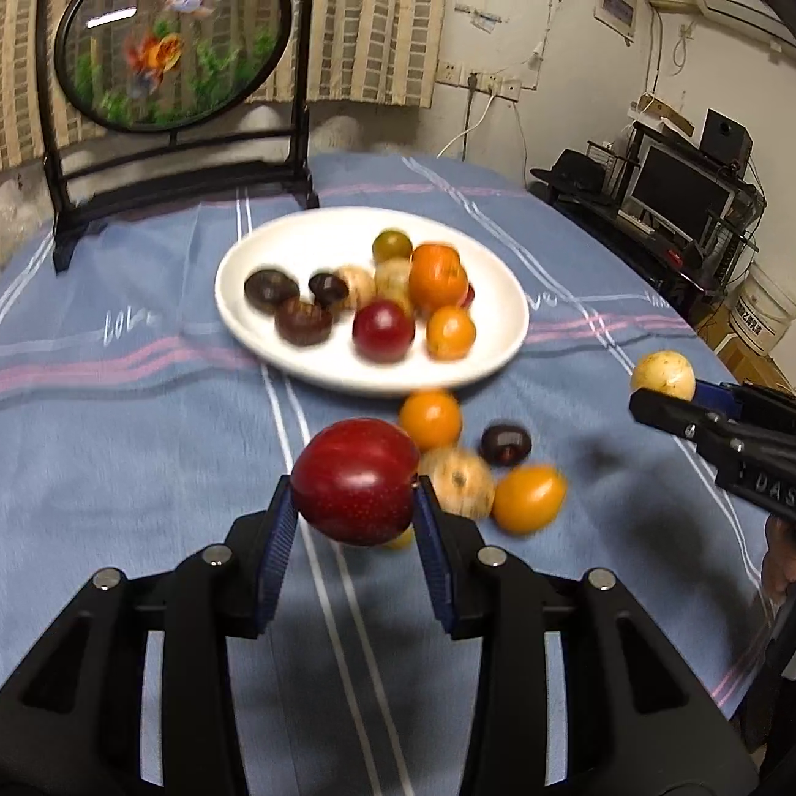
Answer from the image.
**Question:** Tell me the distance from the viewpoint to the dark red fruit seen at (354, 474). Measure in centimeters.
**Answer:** It's 9.9 cm away.

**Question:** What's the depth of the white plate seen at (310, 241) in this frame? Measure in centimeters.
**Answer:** 35.4 cm or so.

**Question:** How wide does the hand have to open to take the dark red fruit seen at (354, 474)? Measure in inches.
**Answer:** It measures about 1.4 in.

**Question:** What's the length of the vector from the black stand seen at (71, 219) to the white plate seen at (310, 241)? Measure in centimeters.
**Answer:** I get 34.6 cm.

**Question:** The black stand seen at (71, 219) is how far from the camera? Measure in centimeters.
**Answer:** Around 36.5 cm.

